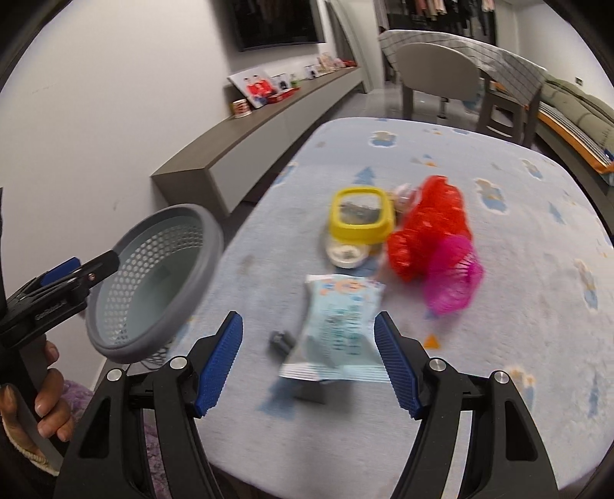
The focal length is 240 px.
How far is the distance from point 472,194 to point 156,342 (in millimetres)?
447

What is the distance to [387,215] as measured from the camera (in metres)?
0.223

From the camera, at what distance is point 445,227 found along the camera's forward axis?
0.179 metres

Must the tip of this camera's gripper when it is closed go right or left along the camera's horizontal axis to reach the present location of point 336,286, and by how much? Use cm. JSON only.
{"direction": "right", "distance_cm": 2.2}

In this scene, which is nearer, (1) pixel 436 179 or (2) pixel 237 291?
(1) pixel 436 179

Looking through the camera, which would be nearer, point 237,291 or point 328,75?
point 237,291

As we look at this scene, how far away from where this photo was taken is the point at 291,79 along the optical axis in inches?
44.84

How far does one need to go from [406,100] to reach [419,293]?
1.177 meters

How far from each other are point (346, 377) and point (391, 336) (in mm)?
59

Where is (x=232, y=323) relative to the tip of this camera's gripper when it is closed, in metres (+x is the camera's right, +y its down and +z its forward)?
(-0.036, -0.008, -0.026)

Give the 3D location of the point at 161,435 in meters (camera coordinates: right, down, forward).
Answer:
(-0.039, 0.046, 0.041)

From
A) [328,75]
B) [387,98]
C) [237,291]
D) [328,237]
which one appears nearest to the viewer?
[237,291]

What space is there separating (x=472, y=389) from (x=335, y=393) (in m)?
0.121

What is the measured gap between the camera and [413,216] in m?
0.205

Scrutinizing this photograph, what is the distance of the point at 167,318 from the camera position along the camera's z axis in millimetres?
207

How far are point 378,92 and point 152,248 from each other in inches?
126.69

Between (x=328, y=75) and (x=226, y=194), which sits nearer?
(x=226, y=194)

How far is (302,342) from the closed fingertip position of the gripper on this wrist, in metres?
0.033

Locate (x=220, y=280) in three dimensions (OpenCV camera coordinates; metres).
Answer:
(-0.098, 0.020, 0.253)

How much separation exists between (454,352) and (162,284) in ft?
1.639

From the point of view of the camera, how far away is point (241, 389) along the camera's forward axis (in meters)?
0.174

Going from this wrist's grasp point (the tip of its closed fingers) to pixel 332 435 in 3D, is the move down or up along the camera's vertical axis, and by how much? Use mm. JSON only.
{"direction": "down", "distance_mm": 93}

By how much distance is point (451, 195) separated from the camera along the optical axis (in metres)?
0.188

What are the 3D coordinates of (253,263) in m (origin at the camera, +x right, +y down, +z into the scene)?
(-0.062, 0.002, 0.260)

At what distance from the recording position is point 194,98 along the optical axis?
0.763m

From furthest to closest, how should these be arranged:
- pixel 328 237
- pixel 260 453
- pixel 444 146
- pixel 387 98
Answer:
pixel 387 98
pixel 444 146
pixel 328 237
pixel 260 453

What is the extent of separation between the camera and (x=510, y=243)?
0.213 m
